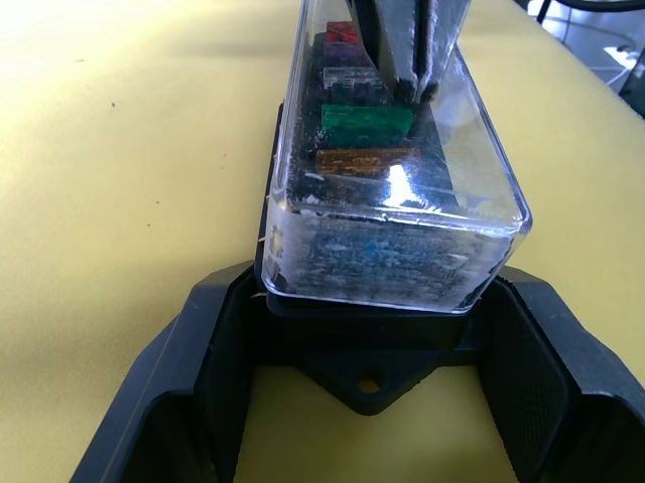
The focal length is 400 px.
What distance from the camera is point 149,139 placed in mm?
146

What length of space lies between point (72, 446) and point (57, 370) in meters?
0.019

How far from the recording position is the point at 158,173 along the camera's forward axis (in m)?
0.134

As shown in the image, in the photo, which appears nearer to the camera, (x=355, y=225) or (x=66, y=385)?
(x=355, y=225)

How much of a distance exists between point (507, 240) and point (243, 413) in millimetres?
60

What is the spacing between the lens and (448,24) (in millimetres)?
70

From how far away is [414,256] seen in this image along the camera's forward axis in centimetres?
6.4

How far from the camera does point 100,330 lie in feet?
0.313

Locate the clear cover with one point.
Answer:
(404,191)

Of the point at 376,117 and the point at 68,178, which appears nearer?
the point at 376,117

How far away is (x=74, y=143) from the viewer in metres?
0.146

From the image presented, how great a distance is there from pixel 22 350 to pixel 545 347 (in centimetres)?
11.1

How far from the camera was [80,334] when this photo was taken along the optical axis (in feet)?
0.311

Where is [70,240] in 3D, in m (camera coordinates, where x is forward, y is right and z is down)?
(0.114, -0.074, 0.000)

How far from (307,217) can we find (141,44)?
0.196m

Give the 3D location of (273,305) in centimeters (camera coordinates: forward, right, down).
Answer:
(7.3, -0.9, 1.2)

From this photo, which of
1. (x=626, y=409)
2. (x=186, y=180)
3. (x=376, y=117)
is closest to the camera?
(x=626, y=409)

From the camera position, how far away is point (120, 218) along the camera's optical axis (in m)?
0.120
